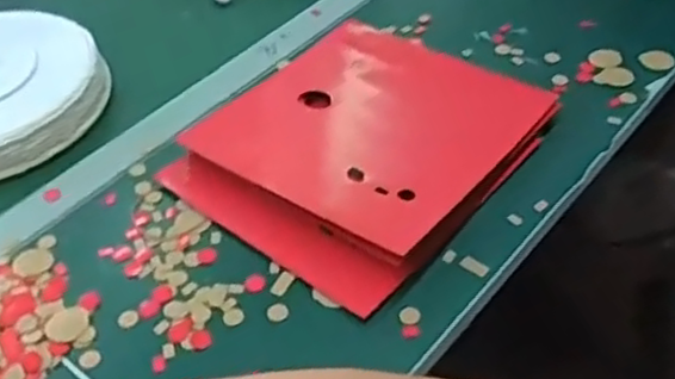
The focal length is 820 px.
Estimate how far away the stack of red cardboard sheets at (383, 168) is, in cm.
66.1
